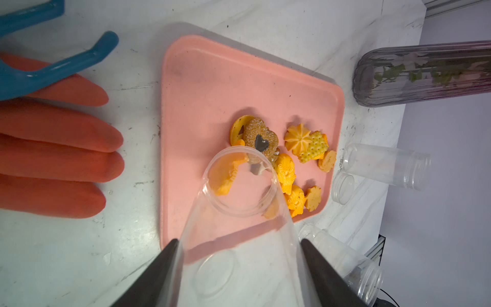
How much up or down, in gripper terms, separates the jaws' aim from the orange glove (m)?
0.037 m up
aligned with the pink rectangular tray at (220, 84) within 0.037 m? True or false?
false
how far is the orange glove off the gripper centerline, left or right (m)?
0.127 m to the left
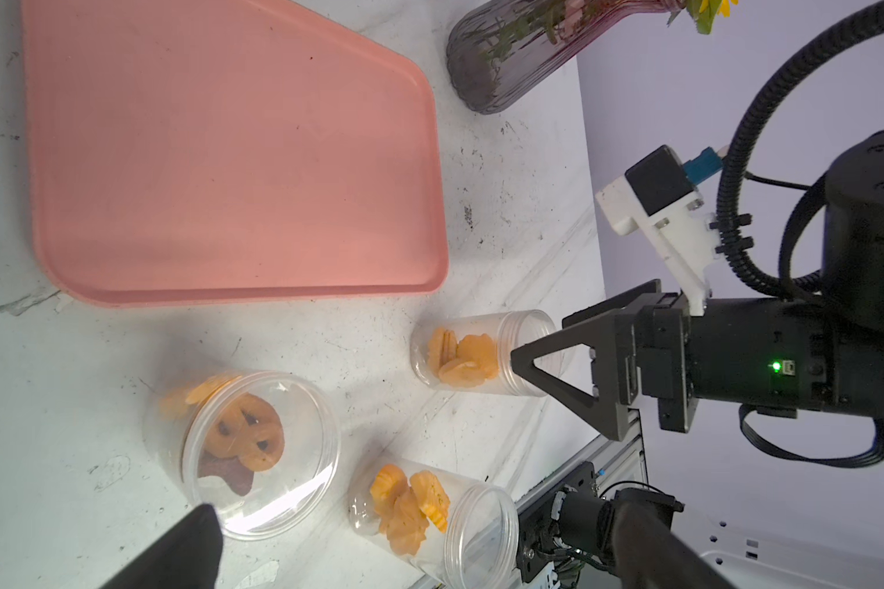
How much up or down, in gripper terms, separates the jaws' aim from the jar at (457, 543) (m)?
0.145 m down
how far is the jar at (457, 543) off the gripper centerline, left or right (m)?
0.021 m to the right
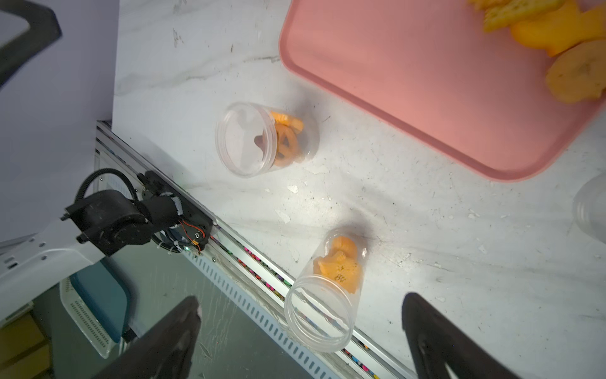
How much up or down, in gripper terms, separates the jaws' aim from the pink tray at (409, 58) (m)?
0.099 m up
how far is the translucent lid at (245, 136) off the gripper centerline, left or right (m)?
0.051 m to the left
